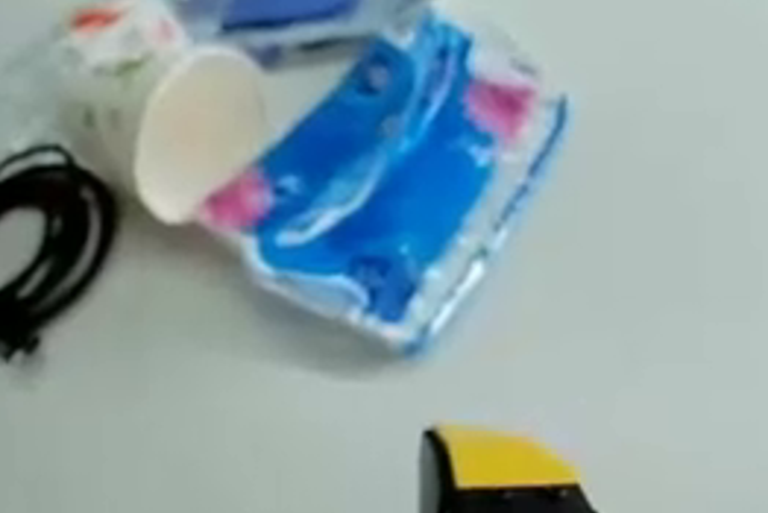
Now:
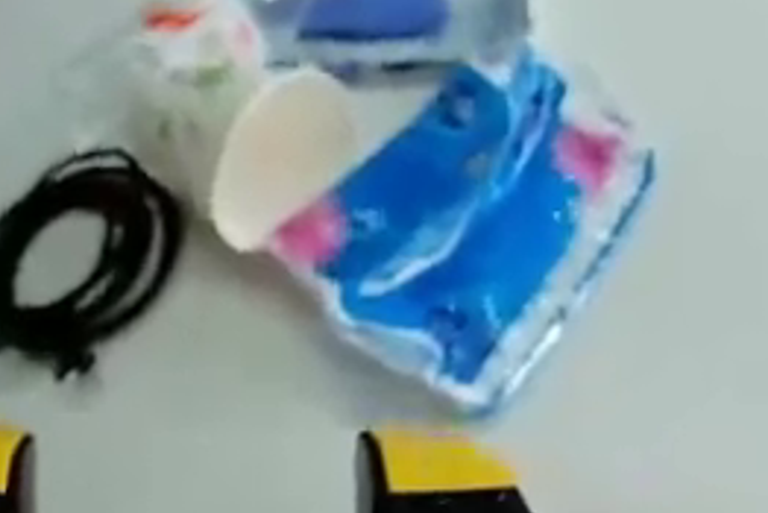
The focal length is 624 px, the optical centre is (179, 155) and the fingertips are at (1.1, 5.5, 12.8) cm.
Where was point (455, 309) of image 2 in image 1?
[377, 256]
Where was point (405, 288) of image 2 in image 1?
[324, 238]
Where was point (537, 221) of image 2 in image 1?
[451, 168]
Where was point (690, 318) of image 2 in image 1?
[615, 246]
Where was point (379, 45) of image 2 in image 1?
[295, 28]
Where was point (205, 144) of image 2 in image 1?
[124, 126]
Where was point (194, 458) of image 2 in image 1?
[137, 423]
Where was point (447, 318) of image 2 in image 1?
[371, 266]
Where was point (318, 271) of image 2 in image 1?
[240, 231]
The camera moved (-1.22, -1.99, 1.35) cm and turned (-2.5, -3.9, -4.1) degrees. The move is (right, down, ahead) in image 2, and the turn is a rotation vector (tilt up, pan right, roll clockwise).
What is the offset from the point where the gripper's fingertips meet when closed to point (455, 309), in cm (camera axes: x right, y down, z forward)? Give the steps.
In image 1: (377, 256)
Lens distortion: too large to triangulate
Depth ~ 18.4 cm
Right of the camera ~ 9.0 cm
Down from the camera ~ 5.0 cm
Offset = (right, down, depth) - fingertips = (9.0, 5.0, 18.4) - (1.1, 5.5, 12.8) = (7.9, -0.5, 5.6) cm
Would closing now pinch that exact spot? no
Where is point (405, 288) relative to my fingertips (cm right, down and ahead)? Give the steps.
In image 1: (324, 238)
Lens distortion: too large to triangulate
Depth ~ 18.5 cm
Right of the camera ~ 7.2 cm
Down from the camera ~ 4.2 cm
Offset = (right, down, depth) - fingertips = (7.2, 4.2, 18.5) - (1.1, 5.5, 12.8) = (6.1, -1.3, 5.7) cm
Would closing now pinch that exact spot? no
